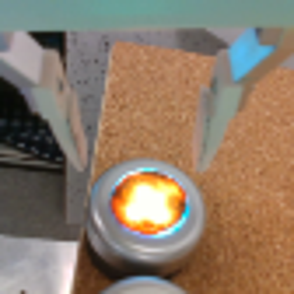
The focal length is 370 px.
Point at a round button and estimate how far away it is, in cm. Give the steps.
Location: (148, 204)
Edge pixels: (105, 175), (186, 256)
Size in pixels = sqrt((186 - 105)**2 + (256 - 175)**2) = 115 px
True size ~ 6.4 cm
Depth = focal length * true size / size in pixels = 370 * 6.4 / 115 = 20.6 cm
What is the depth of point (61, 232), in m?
1.607
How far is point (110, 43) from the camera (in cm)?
102.4
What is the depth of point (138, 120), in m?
0.301
